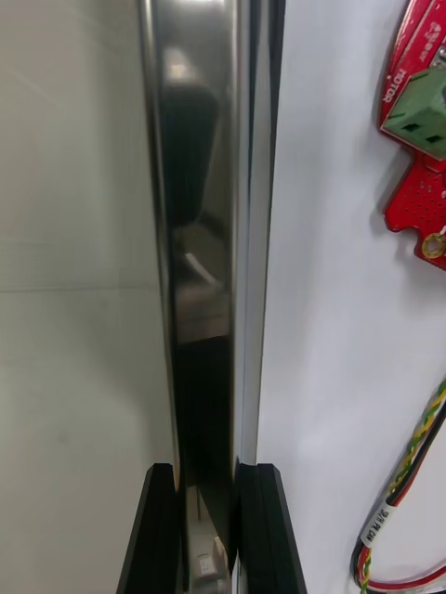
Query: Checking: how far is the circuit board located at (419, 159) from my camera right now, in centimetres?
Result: About 9.2 centimetres
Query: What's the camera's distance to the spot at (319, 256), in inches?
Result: About 4.0 inches
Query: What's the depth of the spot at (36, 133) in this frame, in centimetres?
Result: About 8.3 centimetres
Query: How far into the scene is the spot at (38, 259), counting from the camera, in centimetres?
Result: About 9.5 centimetres
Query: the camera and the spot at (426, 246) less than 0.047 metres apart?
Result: No
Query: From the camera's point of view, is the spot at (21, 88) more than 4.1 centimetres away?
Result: Yes
